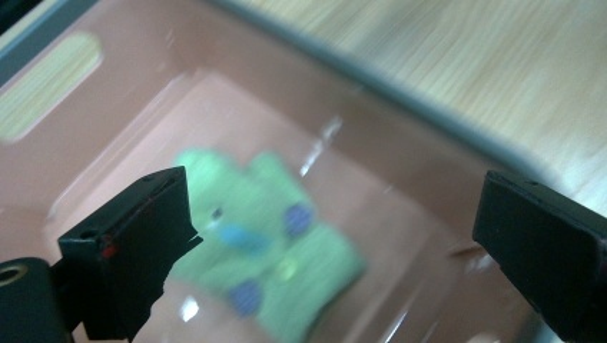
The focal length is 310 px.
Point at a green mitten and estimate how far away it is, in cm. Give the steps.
Position in the image: (272, 260)
Endpoints: (220, 296), (292, 177)
Apparent span = sqrt((292 - 220)**2 + (296 - 177)**2) = 139 px
Physical span ~ 7.1 cm
Depth = focal length * physical span / apparent span = 310 * 7.1 / 139 = 15.8 cm
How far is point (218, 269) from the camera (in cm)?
15.0
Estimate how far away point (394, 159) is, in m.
0.17
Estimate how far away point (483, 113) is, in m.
0.21
